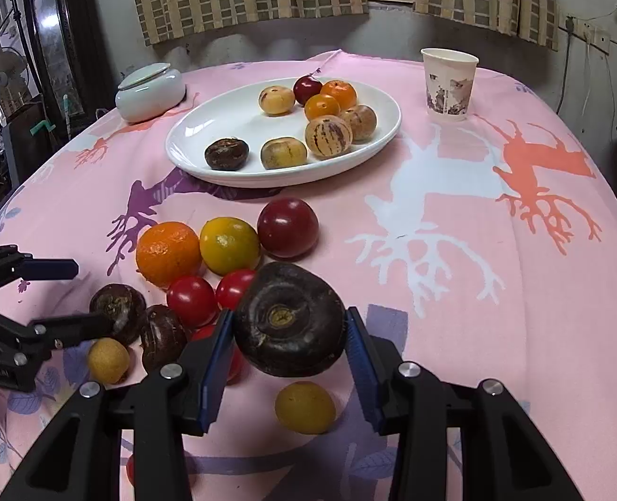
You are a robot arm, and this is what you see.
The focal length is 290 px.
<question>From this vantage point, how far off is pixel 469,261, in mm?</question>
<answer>171 mm</answer>
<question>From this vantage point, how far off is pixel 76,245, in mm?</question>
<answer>226 mm</answer>
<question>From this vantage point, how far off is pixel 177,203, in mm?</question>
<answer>245 mm</answer>
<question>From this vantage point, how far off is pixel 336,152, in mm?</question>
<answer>242 mm</answer>
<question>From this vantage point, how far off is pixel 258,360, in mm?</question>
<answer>102 mm</answer>
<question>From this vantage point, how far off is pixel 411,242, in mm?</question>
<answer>190 mm</answer>
